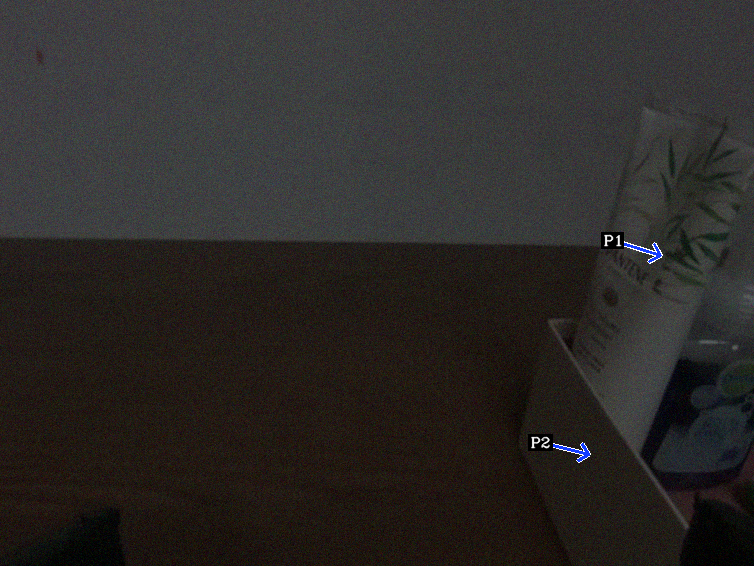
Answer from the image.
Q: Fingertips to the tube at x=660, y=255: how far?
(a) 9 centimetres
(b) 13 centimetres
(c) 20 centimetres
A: c
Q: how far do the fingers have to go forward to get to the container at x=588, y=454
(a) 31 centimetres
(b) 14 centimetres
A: b
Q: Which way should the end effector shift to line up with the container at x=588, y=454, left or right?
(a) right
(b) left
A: a
